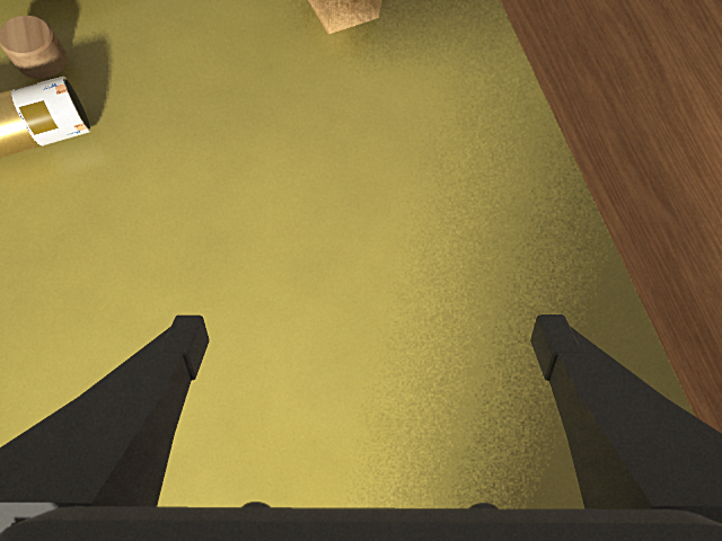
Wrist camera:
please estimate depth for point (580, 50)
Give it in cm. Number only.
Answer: 133.3
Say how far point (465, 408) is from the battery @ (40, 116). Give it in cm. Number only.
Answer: 29.4
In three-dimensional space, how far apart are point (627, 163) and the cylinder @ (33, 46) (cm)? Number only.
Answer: 128.8
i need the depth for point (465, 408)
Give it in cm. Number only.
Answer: 28.6
